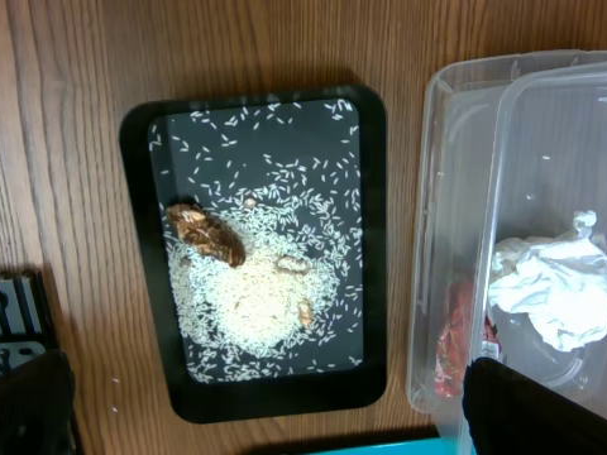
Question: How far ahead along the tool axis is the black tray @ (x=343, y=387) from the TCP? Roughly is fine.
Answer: 22 cm

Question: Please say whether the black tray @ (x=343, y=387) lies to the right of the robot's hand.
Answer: yes

